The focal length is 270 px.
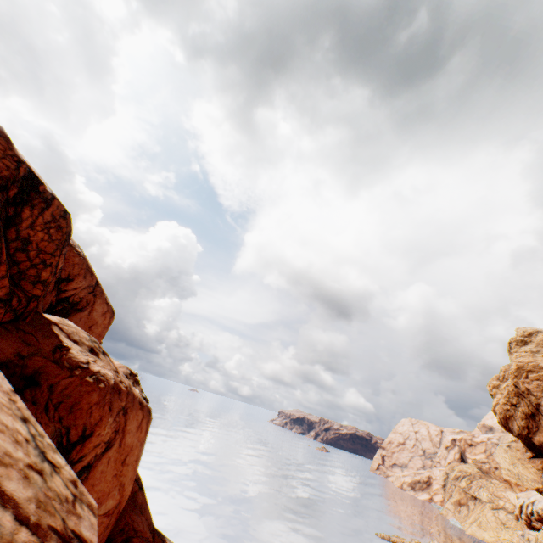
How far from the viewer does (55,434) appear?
443 inches

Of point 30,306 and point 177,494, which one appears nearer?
point 30,306

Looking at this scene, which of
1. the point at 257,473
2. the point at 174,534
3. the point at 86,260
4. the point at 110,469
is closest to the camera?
the point at 110,469

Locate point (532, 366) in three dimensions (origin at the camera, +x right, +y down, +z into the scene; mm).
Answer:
(39128, 14315, 40719)

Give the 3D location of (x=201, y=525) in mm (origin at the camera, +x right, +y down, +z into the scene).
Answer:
(-9265, 33635, 35938)

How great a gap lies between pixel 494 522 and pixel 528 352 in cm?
5562

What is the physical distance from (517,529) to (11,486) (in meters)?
110

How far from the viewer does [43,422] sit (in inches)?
428

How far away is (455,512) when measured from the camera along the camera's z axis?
79.9m

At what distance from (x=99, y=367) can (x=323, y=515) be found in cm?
5994

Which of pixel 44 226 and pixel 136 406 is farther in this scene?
pixel 136 406

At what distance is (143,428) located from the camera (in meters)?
22.0

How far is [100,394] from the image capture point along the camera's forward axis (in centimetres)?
1336

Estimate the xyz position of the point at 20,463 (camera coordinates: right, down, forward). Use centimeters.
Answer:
(-348, 267, 377)

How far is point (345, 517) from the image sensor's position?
54781 mm

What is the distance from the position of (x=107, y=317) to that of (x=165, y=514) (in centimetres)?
2742

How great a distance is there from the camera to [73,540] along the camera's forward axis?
3594 millimetres

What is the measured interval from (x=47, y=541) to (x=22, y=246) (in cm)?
1269

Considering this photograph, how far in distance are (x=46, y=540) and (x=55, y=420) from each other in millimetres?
11321

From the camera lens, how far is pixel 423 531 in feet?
200

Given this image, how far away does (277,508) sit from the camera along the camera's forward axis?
49.3 metres

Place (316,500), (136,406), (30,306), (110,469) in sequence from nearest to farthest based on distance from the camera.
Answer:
1. (30,306)
2. (110,469)
3. (136,406)
4. (316,500)

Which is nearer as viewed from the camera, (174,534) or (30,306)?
(30,306)
